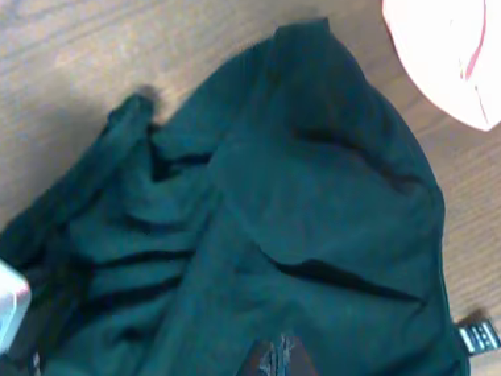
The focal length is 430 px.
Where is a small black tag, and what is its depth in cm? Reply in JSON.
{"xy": [479, 333], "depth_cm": 29.3}
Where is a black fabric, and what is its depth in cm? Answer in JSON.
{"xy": [247, 219], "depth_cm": 30.9}
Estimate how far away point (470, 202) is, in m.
0.305
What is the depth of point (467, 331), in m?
0.295
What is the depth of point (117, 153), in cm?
33.2
